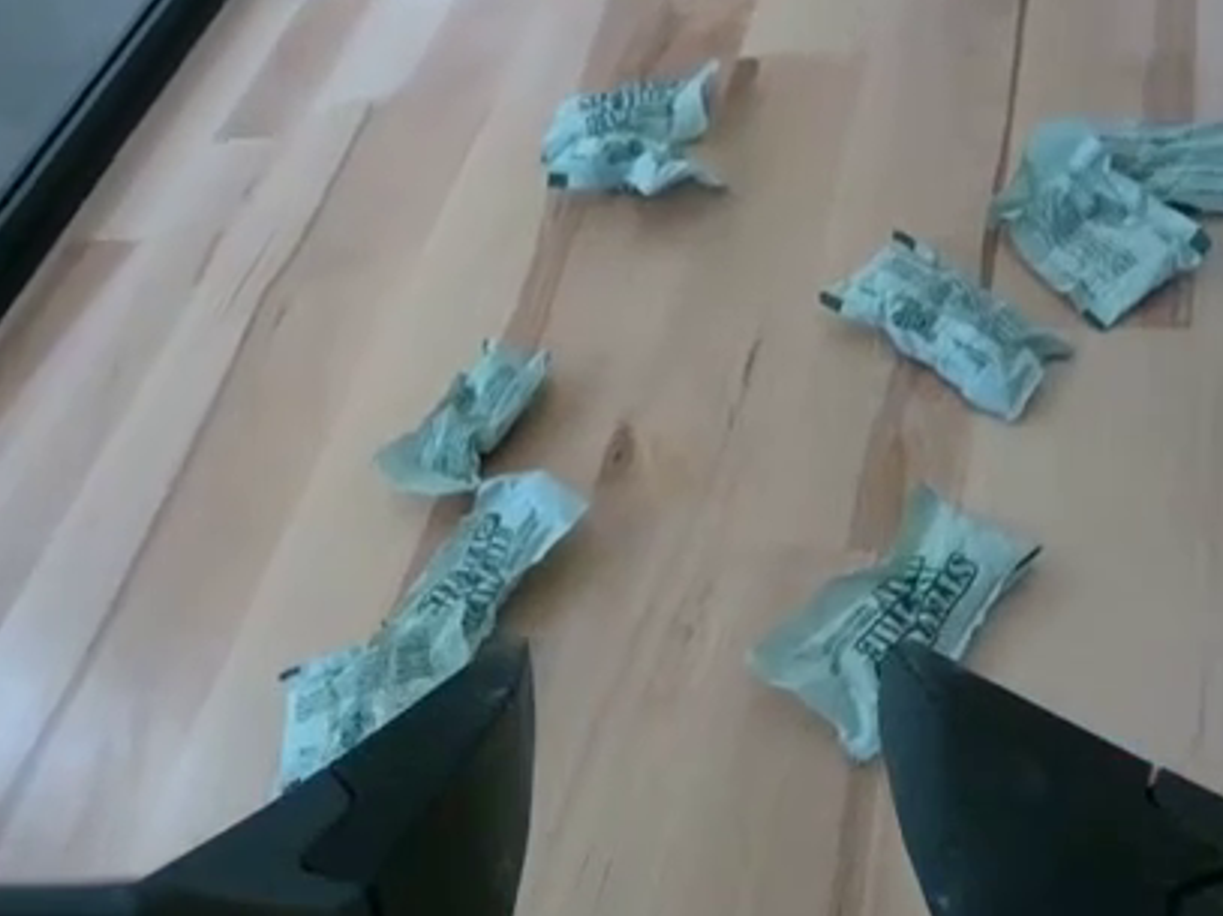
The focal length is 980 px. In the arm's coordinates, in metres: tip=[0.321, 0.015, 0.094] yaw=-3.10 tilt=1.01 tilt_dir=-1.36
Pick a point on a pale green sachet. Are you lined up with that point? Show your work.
Pale green sachet: pixel (924, 596)
Spot straight below the gripper: (803, 901)
Gap right in the image ≈ 0.031 m
Gap up in the image ≈ 0.054 m
Image right, in the arm's axes = (cos(yaw), sin(yaw)) = (cos(-3.10), sin(-3.10)) = (-0.999, -0.042)
Image up, in the arm's axes = (-sin(yaw), cos(yaw)) = (0.042, -0.999)
Move = gap right * image right + gap up * image up = 0.031 * (-0.999, -0.042) + 0.054 * (0.042, -0.999) = (-0.029, -0.055) m
New position = tip + move = (0.321, 0.015) + (-0.029, -0.055) = (0.292, -0.040) m
Length of the move = sqrt((-0.029)^2 + (-0.055)^2) = 0.062 m
Lined up (within 0.02 m)? 0.062 >= 0.02, so no
